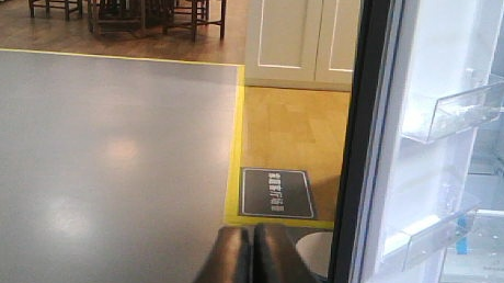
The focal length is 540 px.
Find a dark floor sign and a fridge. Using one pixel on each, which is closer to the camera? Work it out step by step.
Dark floor sign: at (271, 191), depth ≈ 222.1 cm
Fridge: at (473, 218), depth ≈ 127.1 cm
Comparison: 127.1 < 222.1
Closer: fridge
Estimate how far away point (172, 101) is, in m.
3.256
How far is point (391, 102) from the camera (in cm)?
94.8
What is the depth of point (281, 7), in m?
3.683
